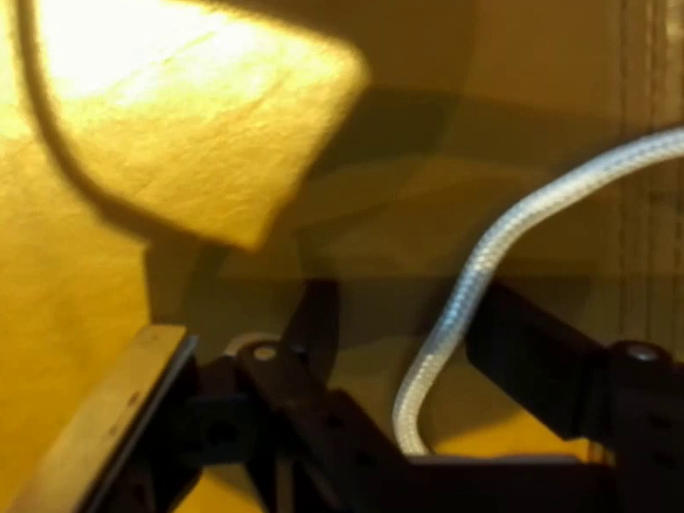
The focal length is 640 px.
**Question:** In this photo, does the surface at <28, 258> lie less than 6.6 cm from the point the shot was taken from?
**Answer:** no

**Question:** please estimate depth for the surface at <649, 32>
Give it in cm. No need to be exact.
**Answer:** approximately 13 cm

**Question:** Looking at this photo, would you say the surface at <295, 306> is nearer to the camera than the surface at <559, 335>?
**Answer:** no

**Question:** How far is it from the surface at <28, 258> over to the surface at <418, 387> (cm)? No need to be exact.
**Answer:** approximately 10 cm

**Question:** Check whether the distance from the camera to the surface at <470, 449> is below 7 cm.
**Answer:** no

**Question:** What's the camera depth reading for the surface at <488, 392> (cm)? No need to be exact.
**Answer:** approximately 17 cm

